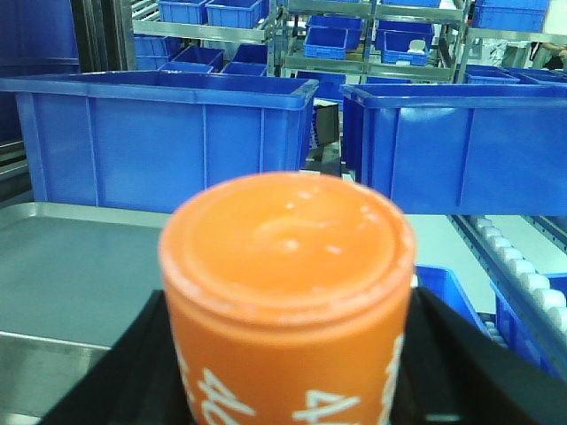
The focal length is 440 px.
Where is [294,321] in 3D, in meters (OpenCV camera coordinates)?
(0.002, 0.019, 0.067)

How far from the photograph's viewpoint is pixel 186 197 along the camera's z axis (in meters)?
0.549

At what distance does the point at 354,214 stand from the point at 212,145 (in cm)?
45.2

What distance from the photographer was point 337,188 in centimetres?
9.6

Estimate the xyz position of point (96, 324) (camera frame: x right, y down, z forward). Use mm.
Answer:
(-153, 103, 360)

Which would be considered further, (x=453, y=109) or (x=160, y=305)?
(x=453, y=109)

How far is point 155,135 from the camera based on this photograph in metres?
0.526

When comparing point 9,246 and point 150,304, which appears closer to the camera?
point 150,304

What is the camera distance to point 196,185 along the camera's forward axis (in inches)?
21.35

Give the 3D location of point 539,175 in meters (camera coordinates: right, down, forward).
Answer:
(0.381, -0.035, 0.659)

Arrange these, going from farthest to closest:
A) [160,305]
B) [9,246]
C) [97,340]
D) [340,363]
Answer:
[9,246], [97,340], [160,305], [340,363]

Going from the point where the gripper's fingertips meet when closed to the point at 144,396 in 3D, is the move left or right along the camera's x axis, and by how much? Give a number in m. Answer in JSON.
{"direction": "left", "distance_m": 0.029}

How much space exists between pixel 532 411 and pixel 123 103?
520 millimetres

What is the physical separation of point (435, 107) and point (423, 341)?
0.573 metres

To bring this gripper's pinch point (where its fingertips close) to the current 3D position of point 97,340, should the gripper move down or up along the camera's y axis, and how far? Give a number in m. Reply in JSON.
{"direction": "down", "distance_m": 0.080}

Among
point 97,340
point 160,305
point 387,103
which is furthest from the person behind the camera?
point 387,103

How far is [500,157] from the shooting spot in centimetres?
65.0

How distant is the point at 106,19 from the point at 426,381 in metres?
1.047

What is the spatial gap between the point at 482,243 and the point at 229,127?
1.317 ft

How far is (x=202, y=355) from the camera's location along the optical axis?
0.075 meters

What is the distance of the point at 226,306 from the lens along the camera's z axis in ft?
0.225

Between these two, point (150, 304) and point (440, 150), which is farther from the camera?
point (440, 150)

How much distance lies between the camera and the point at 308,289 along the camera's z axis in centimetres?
7.0

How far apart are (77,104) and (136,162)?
94 millimetres

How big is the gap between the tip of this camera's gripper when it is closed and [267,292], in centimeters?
5.3

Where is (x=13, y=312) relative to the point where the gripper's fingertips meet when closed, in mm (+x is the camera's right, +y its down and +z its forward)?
(-226, 65, 248)

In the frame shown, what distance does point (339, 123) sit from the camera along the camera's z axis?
3.524 ft
